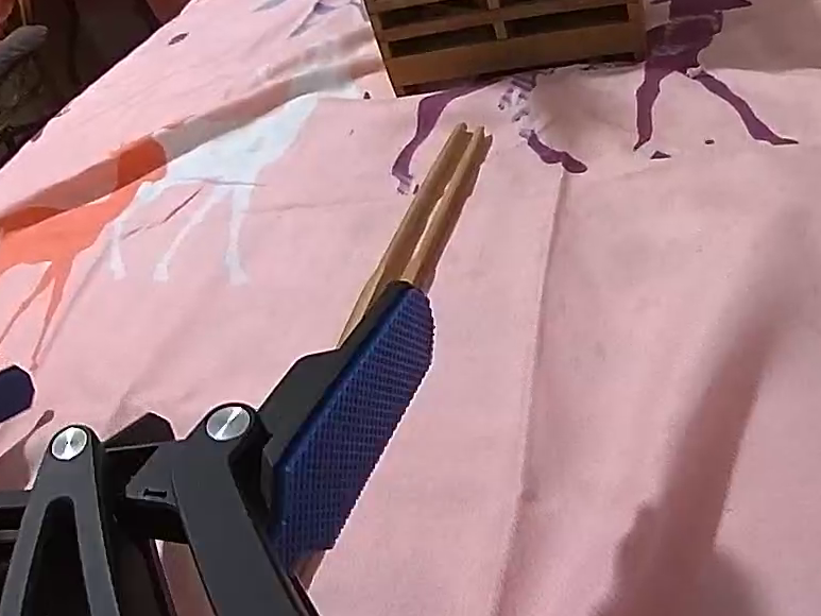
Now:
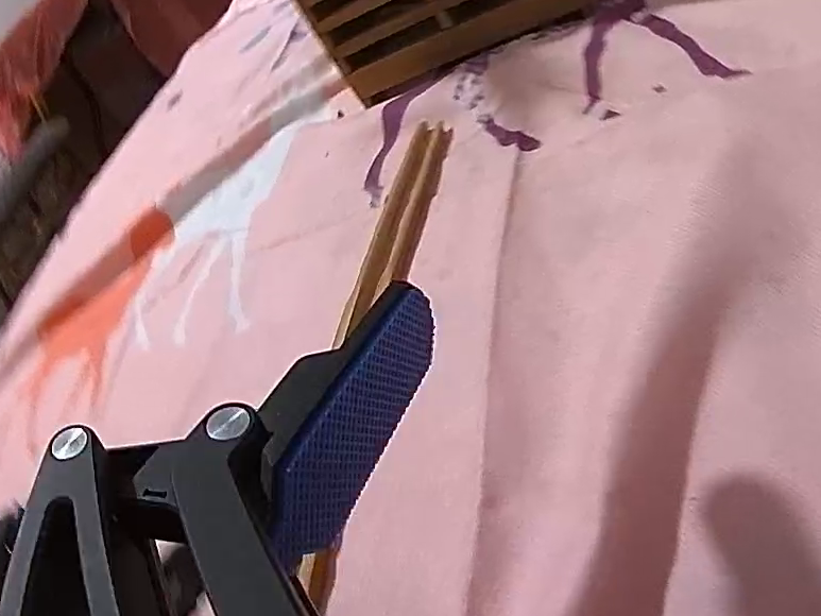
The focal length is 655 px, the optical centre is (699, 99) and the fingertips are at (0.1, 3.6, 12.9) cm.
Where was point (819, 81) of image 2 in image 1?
out of view
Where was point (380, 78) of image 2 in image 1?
[421, 71]
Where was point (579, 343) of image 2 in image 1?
[626, 362]
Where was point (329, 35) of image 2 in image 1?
[379, 16]
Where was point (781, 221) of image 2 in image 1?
out of view
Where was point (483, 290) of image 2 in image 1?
[525, 298]
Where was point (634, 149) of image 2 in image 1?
[685, 191]
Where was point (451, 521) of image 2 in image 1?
[473, 516]
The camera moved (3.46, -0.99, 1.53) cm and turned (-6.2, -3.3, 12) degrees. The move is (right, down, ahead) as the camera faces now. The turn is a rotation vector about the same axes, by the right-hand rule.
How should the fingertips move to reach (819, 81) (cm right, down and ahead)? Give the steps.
In image 1: out of view, so can't triangulate
Depth by eye ≈ 21.6 cm
Right of the camera = (x − centre x) × depth / focal length = (819 − 699) × 21.6 / 655 = 4.0 cm
Down from the camera = (y − centre y) × depth / focal length = (81 − 99) × 21.6 / 655 = -0.6 cm
From the fingertips = (right, down, depth) − fingertips = (4.0, -0.6, 21.6) − (0.1, 3.6, 12.9) = (3.9, -4.2, 8.7) cm
Between the fingers? no
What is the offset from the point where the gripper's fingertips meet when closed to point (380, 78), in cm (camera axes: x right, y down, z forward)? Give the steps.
In image 1: (421, 71)
Lens distortion: too large to triangulate
Depth by eye ≈ 31.3 cm
Right of the camera ≈ -16.6 cm
Down from the camera ≈ -1.1 cm
From the fingertips = (right, down, depth) − fingertips = (-16.6, -1.1, 31.3) − (0.1, 3.6, 12.9) = (-16.7, -4.7, 18.4) cm
Between the fingers? no
